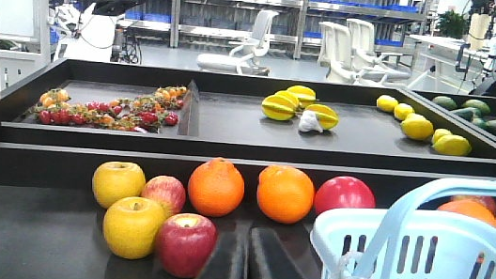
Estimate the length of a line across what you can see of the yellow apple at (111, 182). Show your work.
True span ≈ 7.8 cm
Edges: (93, 190), (142, 171)
Span in pixels = √((142 - 93)² + (190 - 171)²) = 53 px
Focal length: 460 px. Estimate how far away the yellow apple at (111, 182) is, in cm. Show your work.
Depth = focal length × true span / span in pixels = 460 × 7.8 / 53 = 67.7 cm
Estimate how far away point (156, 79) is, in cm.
153.6
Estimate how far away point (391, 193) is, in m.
0.855
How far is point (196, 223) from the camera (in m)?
0.590
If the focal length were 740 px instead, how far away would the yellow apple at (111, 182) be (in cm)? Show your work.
Depth = focal length × true span / span in pixels = 740 × 7.8 / 53 = 108.9 cm
